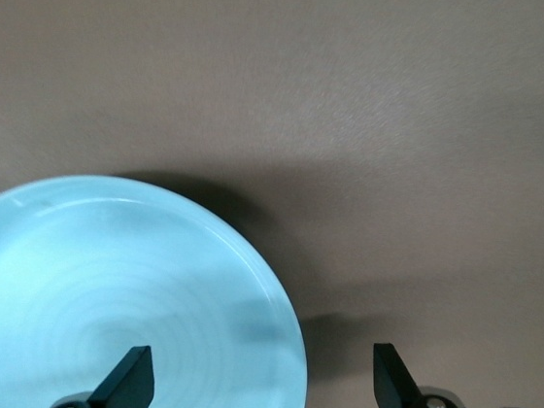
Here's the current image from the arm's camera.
Q: In this picture, how far from the camera is point [247, 233]?
Options: 32.4 cm | 18.1 cm
A: 18.1 cm
Q: Range to point [223, 326]?
Options: 38.1 cm | 18.3 cm | 4.3 cm | 8.8 cm
A: 18.3 cm
Q: So how far is point [223, 326] from point [230, 123]?
Options: 20.6 cm | 43.7 cm | 4.6 cm | 9.7 cm
A: 9.7 cm
Q: Work out how far point [199, 168] is from the camera's viewpoint.
Options: 17.7 cm | 6.4 cm | 3.9 cm | 10.7 cm
A: 17.7 cm
Q: At what distance from the camera does point [343, 176] appear?
Options: 37.7 cm | 176.2 cm | 81.5 cm | 17.5 cm
A: 17.5 cm
Q: How far away does point [317, 387] sit from the point where this was shot?
Options: 37.6 cm | 18.9 cm
A: 18.9 cm
